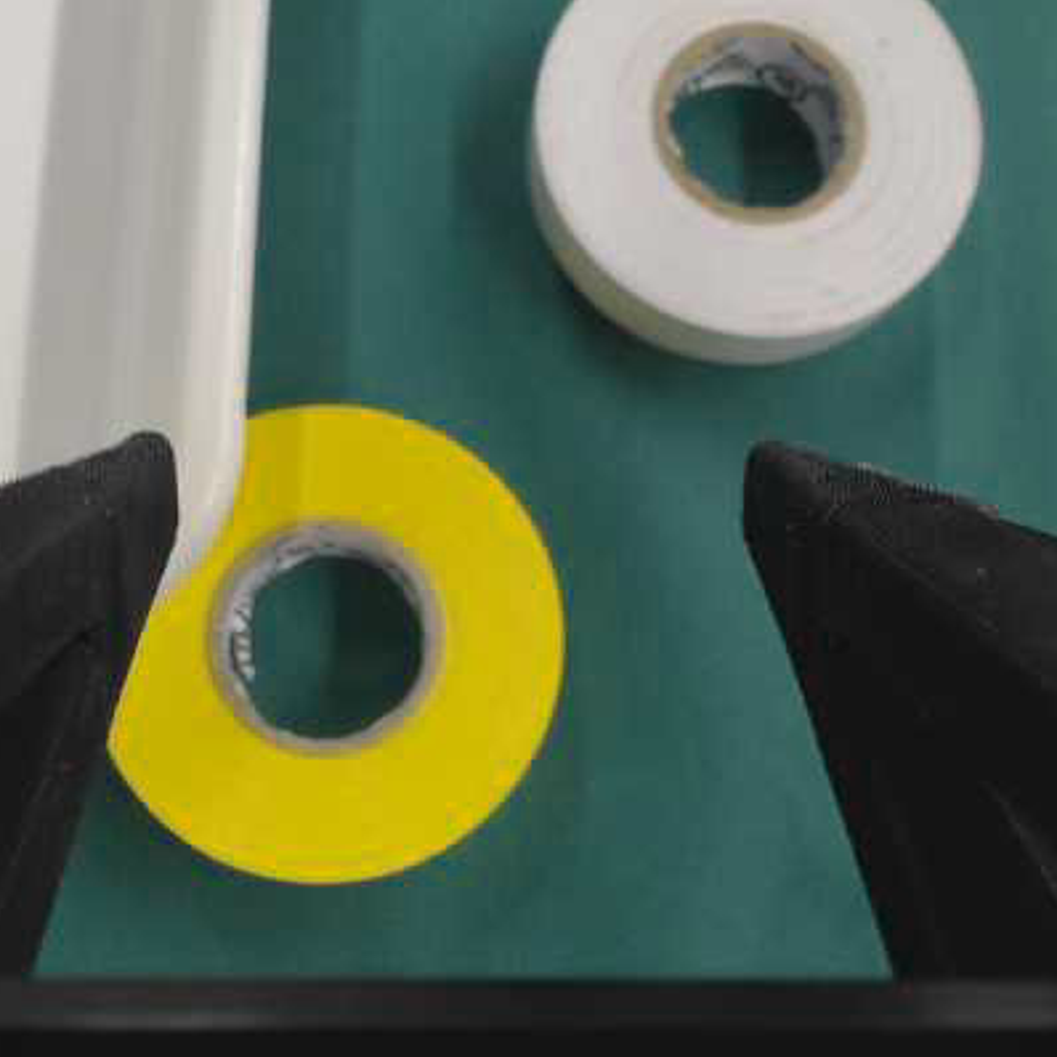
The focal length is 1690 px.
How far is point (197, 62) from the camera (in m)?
0.260
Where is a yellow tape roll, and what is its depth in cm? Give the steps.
Pixel: (343, 479)
Endpoints: (249, 870), (462, 450)
Apparent size = sqrt((462 - 249)^2 + (870 - 450)^2) = 471 px
Actual size: about 7.2 cm
Depth = focal length * actual size / apparent size = 1690 * 7.2 / 471 = 25.8 cm
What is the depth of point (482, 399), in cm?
29.1
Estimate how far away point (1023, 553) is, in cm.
11.9
